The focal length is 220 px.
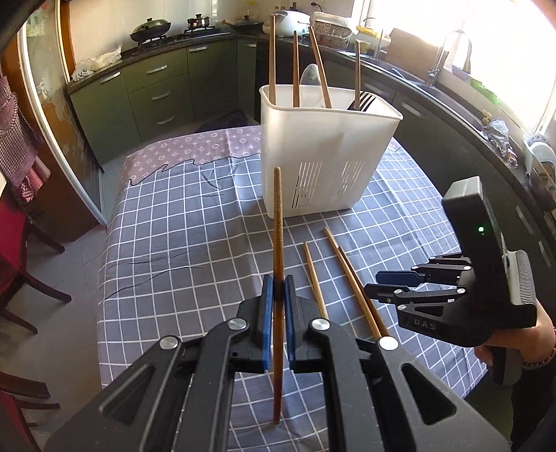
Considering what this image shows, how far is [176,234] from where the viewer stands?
10.35 inches

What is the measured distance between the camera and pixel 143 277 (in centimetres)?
22.4

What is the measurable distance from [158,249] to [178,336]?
4.48 inches

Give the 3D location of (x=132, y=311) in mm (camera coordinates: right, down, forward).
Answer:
(-170, 99, 199)

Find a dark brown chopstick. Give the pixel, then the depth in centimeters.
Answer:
(278, 244), 12.3 centimeters

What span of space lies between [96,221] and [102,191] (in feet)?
1.061

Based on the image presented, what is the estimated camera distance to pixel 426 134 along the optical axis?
63.5 cm

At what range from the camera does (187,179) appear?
32.0cm

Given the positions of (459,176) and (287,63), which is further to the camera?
(287,63)

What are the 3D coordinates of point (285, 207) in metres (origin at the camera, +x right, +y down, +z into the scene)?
(0.009, -0.023, 0.269)

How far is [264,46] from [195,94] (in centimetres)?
66.2

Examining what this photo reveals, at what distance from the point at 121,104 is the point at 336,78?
1.379 m

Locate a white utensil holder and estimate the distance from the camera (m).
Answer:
(324,156), 0.208 m

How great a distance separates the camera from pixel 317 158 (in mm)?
209

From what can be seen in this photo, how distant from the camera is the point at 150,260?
0.238 meters

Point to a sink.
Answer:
(450, 102)

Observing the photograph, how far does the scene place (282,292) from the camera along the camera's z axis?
0.118 meters

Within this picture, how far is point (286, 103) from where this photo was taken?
20.4 cm

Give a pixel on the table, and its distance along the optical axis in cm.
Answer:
(172, 227), 26.8 cm

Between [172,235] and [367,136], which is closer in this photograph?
[367,136]

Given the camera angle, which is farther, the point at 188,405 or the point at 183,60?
the point at 183,60
